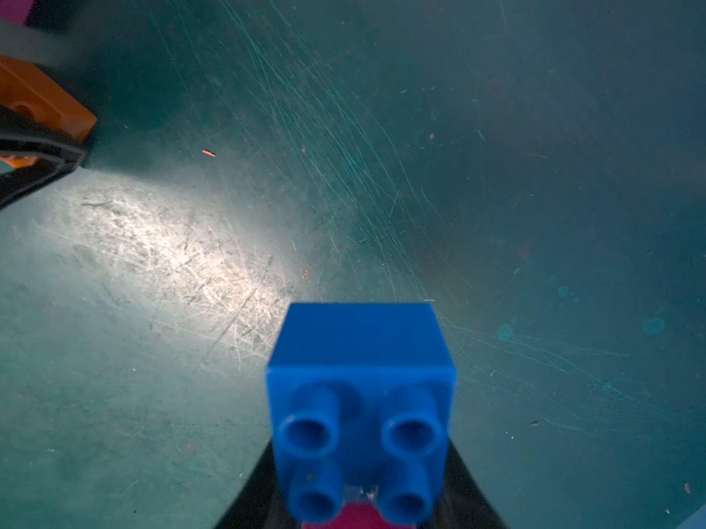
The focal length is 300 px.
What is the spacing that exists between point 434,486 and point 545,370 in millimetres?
200

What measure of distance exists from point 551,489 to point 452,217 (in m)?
0.262

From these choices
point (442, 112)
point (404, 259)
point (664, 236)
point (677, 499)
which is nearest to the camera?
point (442, 112)

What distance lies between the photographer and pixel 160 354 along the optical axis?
0.177 metres

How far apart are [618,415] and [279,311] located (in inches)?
11.40

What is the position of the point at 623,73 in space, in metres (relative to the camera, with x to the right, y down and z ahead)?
(0.148, -0.097, 0.161)

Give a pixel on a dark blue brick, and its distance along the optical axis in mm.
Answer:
(359, 344), 70 mm

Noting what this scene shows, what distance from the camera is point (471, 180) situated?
168mm

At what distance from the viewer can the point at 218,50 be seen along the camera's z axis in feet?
0.435

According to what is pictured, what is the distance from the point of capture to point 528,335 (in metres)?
0.210

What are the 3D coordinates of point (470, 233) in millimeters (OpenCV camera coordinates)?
(71, -17, 179)

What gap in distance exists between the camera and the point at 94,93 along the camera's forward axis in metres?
0.131

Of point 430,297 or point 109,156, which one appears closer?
point 109,156

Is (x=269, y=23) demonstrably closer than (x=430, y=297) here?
Yes

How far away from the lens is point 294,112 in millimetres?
145

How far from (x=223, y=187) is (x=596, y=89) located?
20.7cm

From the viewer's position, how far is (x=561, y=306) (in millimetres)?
206

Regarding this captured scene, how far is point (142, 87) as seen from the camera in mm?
133
